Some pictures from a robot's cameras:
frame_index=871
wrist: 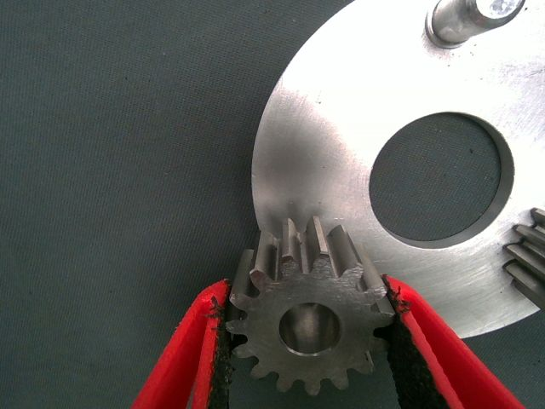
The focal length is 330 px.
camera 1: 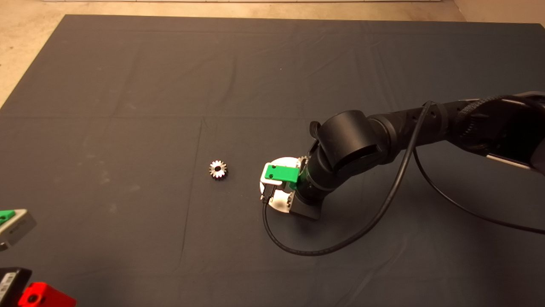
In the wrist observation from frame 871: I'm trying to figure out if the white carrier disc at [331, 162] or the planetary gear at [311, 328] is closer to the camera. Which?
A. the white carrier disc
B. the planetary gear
B

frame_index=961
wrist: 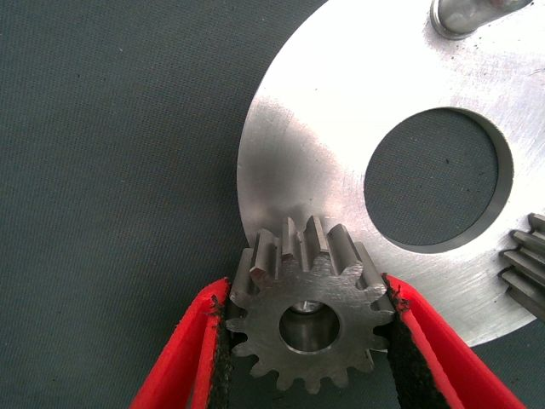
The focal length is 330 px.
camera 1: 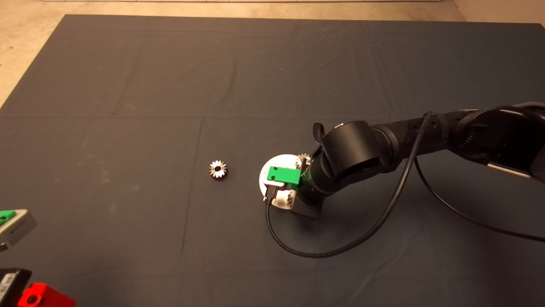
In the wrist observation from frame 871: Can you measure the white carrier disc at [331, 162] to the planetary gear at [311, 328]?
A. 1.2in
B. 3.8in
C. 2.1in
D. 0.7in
C

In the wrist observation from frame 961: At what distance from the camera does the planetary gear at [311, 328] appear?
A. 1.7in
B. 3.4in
B

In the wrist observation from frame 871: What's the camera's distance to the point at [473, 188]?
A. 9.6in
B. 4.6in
B

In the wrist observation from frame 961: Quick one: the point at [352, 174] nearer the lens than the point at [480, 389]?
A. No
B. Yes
A

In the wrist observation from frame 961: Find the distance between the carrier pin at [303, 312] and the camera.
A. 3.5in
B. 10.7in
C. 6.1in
A

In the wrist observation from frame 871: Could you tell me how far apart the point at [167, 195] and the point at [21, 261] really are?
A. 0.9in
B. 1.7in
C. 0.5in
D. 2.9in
D

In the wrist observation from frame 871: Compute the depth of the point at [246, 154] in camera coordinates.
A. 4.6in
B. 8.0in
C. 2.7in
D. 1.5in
A

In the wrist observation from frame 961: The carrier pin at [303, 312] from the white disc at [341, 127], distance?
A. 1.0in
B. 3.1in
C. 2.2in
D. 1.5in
C

